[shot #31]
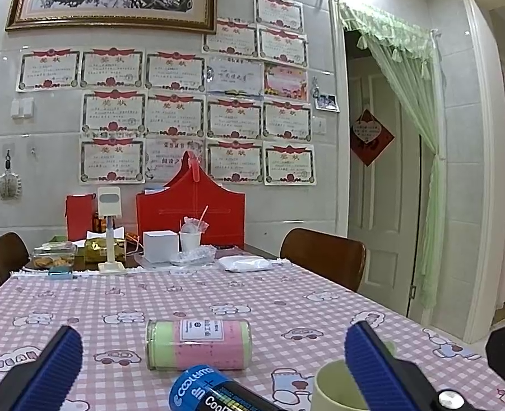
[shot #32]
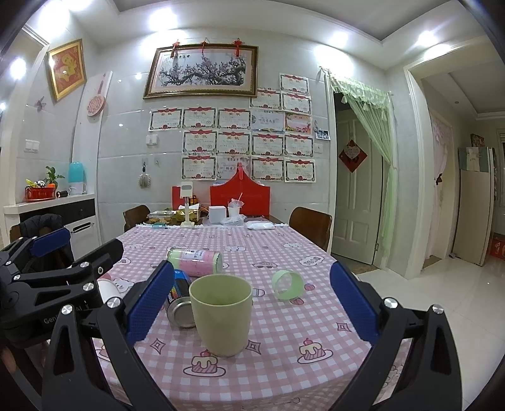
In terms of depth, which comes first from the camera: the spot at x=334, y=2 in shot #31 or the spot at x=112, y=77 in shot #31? the spot at x=112, y=77 in shot #31
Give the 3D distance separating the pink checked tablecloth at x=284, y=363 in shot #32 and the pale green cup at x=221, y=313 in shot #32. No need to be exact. roughly 12 cm
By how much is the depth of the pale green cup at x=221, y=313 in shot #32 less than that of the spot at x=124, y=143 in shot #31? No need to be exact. 119 cm
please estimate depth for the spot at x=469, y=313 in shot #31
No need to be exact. roughly 197 cm
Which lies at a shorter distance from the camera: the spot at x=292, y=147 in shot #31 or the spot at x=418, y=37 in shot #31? the spot at x=292, y=147 in shot #31
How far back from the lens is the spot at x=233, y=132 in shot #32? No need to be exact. roughly 148 cm
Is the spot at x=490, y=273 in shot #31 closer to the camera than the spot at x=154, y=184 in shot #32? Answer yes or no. no
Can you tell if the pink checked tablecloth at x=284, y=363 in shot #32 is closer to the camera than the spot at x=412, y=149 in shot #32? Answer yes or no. yes
